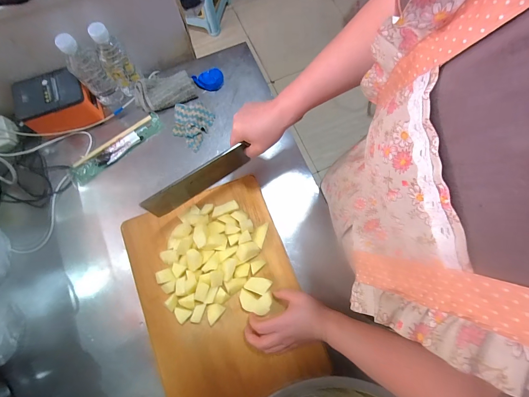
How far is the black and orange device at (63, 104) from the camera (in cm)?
58.9
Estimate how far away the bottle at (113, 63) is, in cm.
56.5
